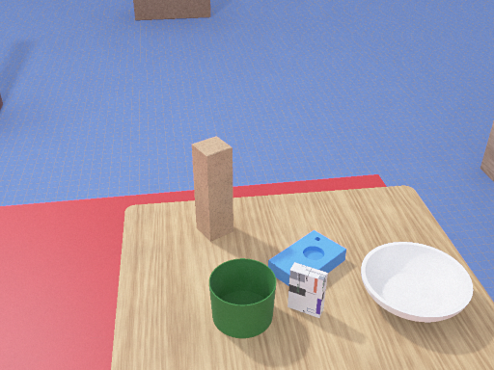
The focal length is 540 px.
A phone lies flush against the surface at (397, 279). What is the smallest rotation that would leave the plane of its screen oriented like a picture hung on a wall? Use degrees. 89
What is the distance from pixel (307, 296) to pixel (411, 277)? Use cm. 13.9
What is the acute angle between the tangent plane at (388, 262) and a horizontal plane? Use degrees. 43
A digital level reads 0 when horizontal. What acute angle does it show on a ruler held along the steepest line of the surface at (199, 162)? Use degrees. 90
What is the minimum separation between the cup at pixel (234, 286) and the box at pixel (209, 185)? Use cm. 9.5
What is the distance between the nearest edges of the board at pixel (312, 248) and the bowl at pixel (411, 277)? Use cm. 3.3
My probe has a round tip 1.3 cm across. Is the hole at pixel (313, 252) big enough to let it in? yes
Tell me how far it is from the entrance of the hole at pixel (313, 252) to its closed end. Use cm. 0.7
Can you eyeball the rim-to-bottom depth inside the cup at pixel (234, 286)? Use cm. 4.6
